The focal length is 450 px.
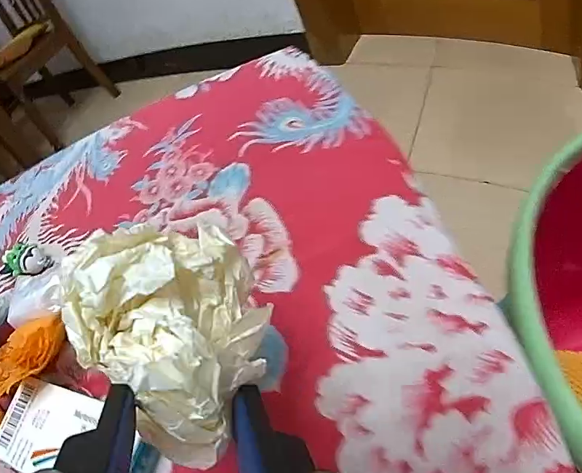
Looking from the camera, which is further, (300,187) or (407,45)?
(407,45)

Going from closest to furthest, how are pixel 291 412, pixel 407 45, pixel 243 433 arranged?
pixel 243 433 → pixel 291 412 → pixel 407 45

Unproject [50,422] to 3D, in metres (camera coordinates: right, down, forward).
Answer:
(-0.111, 0.088, 0.175)

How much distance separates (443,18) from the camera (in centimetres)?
132.1

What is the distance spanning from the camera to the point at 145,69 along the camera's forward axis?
176.9 centimetres

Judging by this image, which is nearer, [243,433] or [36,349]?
[243,433]

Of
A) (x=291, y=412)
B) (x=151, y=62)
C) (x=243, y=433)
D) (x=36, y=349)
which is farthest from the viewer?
(x=151, y=62)

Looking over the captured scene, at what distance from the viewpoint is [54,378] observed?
0.214 metres

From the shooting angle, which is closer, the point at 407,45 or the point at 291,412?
the point at 291,412

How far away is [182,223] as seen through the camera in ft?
0.892

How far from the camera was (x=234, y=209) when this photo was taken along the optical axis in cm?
26.8

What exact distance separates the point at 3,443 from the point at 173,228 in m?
0.163

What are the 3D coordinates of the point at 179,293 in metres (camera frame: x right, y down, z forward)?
(-0.031, 0.016, 0.122)

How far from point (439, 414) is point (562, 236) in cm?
20.8

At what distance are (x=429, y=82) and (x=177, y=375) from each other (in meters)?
1.316

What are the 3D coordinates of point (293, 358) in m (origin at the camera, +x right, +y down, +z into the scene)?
(0.002, 0.053, 0.193)

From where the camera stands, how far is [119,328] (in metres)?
0.118

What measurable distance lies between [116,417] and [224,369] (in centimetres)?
3.3

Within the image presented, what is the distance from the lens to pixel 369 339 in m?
0.191

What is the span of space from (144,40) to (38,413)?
176.5 cm

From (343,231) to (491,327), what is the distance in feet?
0.303

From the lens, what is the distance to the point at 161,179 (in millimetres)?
310

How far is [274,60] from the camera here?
38.9 centimetres
